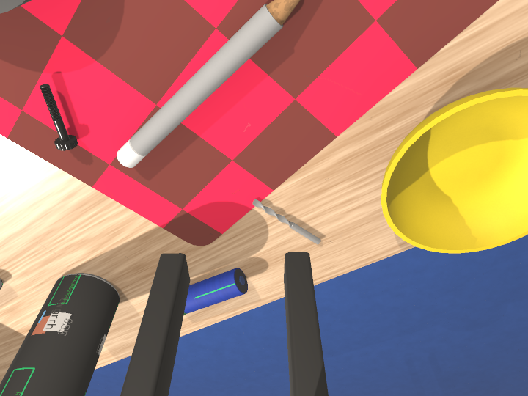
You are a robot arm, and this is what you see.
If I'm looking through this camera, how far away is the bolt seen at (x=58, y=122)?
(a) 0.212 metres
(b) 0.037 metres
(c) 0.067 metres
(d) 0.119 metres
a
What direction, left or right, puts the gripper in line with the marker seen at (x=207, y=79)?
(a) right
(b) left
b
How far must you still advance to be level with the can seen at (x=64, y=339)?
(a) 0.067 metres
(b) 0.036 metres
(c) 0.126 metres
a
